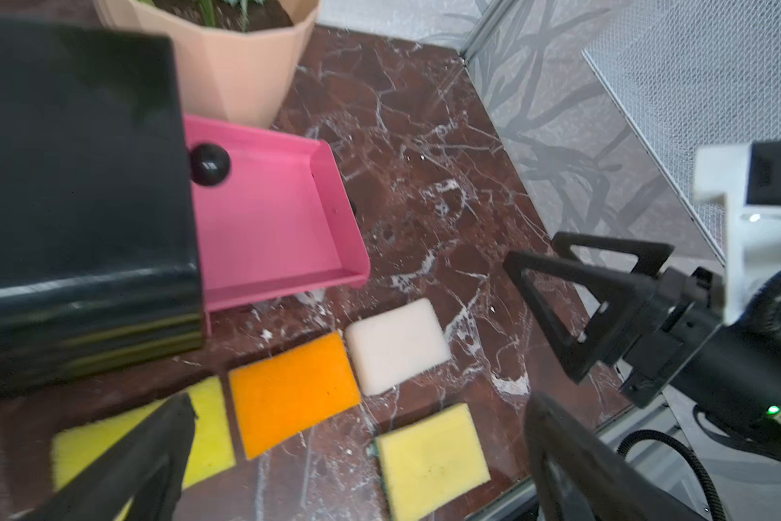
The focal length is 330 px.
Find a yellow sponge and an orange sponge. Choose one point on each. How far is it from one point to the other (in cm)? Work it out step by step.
Yellow sponge: at (434, 466), depth ≈ 33.5 cm
Orange sponge: at (294, 389), depth ≈ 31.6 cm
Difference across the image ≈ 16.2 cm
Depth difference = 33.5 - 31.6 = 1.9 cm
Straight-line distance = √(difference across the image² + depth difference²) = √(16.2² + 1.9²) = 16.3 cm
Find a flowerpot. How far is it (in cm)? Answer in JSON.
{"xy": [235, 68], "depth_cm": 27.9}
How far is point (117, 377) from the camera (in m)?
0.285
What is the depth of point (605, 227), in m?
0.585
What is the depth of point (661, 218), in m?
0.515
